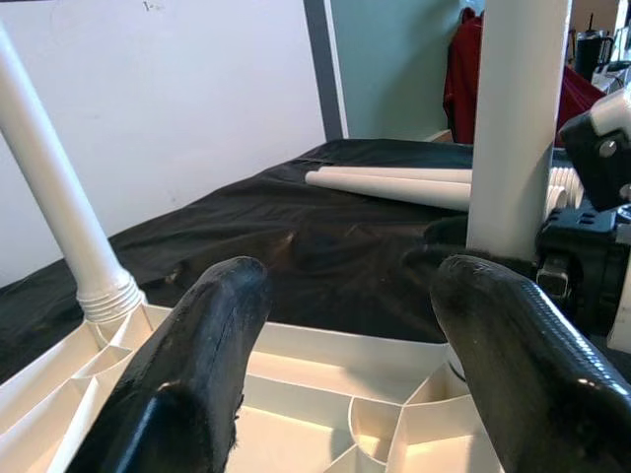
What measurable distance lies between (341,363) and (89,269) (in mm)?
209

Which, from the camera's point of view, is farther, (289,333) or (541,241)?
(289,333)

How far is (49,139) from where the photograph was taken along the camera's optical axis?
0.939 feet

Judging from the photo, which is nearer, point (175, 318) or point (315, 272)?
point (175, 318)

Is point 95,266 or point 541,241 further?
point 95,266

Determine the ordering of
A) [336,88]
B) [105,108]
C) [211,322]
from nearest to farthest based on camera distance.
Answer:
1. [211,322]
2. [105,108]
3. [336,88]

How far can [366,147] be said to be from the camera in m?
0.831

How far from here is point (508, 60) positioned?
6.81 inches

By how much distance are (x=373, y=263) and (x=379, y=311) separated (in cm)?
7.9

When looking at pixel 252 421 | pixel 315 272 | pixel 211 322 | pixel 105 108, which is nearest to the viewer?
pixel 211 322

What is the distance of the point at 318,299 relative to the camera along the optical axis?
36.8cm

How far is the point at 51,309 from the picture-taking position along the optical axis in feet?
1.244

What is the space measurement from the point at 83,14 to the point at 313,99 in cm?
46.6

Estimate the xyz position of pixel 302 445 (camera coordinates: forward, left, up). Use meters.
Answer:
(0.223, 0.009, -0.117)

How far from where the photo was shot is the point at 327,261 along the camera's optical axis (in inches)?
16.75

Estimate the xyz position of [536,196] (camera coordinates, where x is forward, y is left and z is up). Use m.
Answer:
(0.192, -0.105, 0.019)

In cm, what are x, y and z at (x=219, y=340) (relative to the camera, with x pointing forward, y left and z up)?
(6.7, 1.7, -1.8)

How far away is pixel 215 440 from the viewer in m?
0.066

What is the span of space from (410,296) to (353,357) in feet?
0.341

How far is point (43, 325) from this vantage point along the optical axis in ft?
1.185

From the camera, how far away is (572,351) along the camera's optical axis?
6.0 cm
